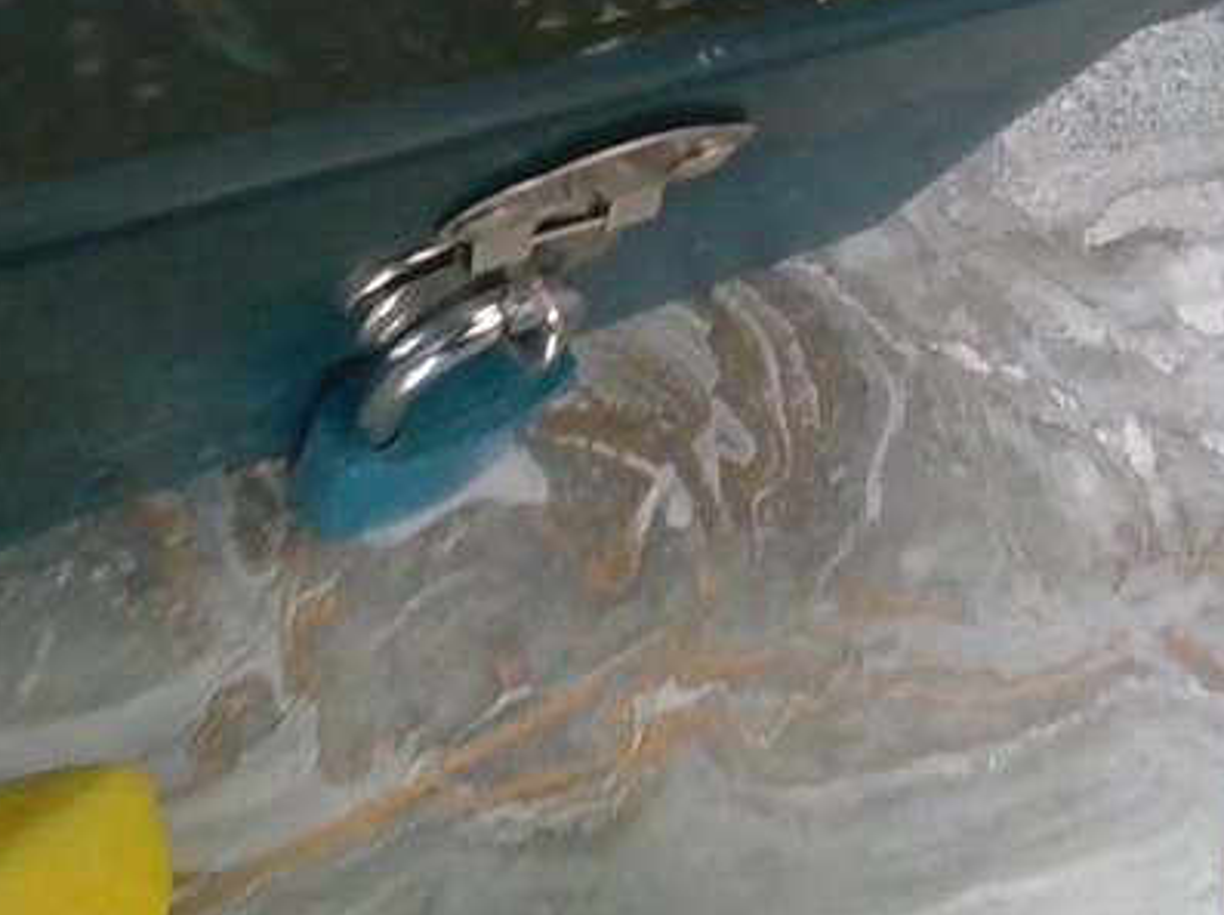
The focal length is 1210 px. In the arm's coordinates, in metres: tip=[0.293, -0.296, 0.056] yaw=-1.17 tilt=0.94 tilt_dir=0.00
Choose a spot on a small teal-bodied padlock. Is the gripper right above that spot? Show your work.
Small teal-bodied padlock: at (408, 448)
Where the gripper would land: (506, 837)
Offset right in the image ≈ -0.021 m
Offset up in the image ≈ 0.032 m
Image right, in the arm's axes = (cos(yaw), sin(yaw)) = (cos(-1.17), sin(-1.17)) = (0.390, -0.921)
Image up, in the arm's axes = (-sin(yaw), cos(yaw)) = (0.921, 0.390)
Move = offset right × image right + offset up × image up = -0.021 × (0.390, -0.921) + 0.032 × (0.921, 0.390) = (0.021, 0.032) m
Goal = tip + move = (0.293, -0.296) + (0.021, 0.032) = (0.314, -0.264) m
Distance to move = √(0.021² + 0.032²) = 0.038 m
Lined up (within 0.02 m)? 0.038 ≥ 0.02, so no
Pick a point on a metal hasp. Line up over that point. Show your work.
Metal hasp: at (575, 201)
Where the gripper would land: (506, 837)
Offset right in the image ≈ -0.021 m (measured parallel to the ground, though from here the point appears right of the landing spot)
Offset up in the image ≈ 0.038 m
Image right, in the arm's axes = (cos(yaw), sin(yaw)) = (cos(-1.17), sin(-1.17)) = (0.390, -0.921)
Image up, in the arm's axes = (-sin(yaw), cos(yaw)) = (0.921, 0.390)
Move = offset right × image right + offset up × image up = -0.021 × (0.390, -0.921) + 0.038 × (0.921, 0.390) = (0.027, 0.034) m
Goal = tip + move = (0.293, -0.296) + (0.027, 0.034) = (0.320, -0.262) m
Distance to move = √(0.027² + 0.034²) = 0.043 m
Lined up to begin with (within 0.02 m)? 0.043 ≥ 0.02, so no
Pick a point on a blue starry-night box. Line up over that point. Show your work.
Blue starry-night box: at (50, 395)
Where the gripper would land: (506, 837)
Offset right in the image ≈ -0.049 m
Offset up in the image ≈ 0.024 m
Image right, in the arm's axes = (cos(yaw), sin(yaw)) = (cos(-1.17), sin(-1.17)) = (0.390, -0.921)
Image up, in the arm's axes = (-sin(yaw), cos(yaw)) = (0.921, 0.390)
Move = offset right × image right + offset up × image up = -0.049 × (0.390, -0.921) + 0.024 × (0.921, 0.390) = (0.003, 0.054) m
Goal = tip + move = (0.293, -0.296) + (0.003, 0.054) = (0.296, -0.242) m
Distance to move = √(0.003² + 0.054²) = 0.054 m
Lined up to begin with (within 0.02 m)? 0.054 ≥ 0.02, so no
